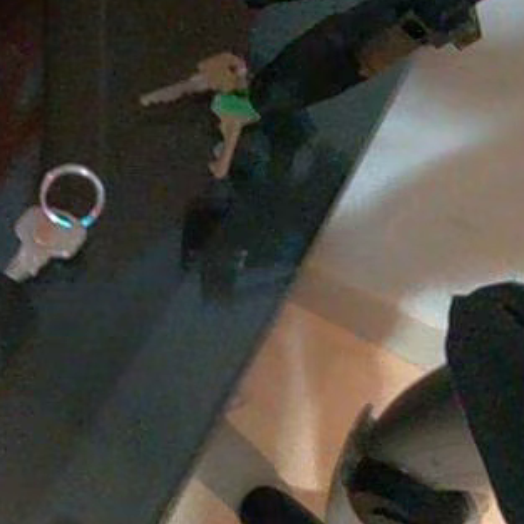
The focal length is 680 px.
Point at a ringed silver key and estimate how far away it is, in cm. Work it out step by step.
Position in the image: (46, 240)
Opposite edges: (20, 241), (76, 253)
Size in the image = √((76 − 20)² + (253 − 241)²) = 57 px
True size ≈ 2.1 cm
Depth = focal length × true size / size in the image = 680 × 2.1 / 57 = 25.1 cm
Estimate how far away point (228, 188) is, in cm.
27.1
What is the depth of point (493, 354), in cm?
9.1
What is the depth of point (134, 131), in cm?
27.9
